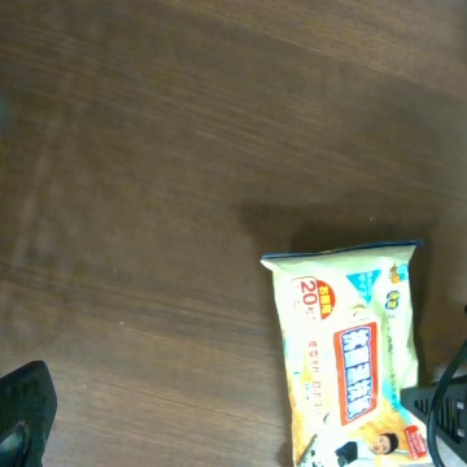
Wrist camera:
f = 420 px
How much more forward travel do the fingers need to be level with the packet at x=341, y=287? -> roughly 22.3 centimeters
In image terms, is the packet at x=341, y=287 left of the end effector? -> no
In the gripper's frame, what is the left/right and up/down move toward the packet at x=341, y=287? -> 6.5 centimeters to the right / 12.0 centimeters down
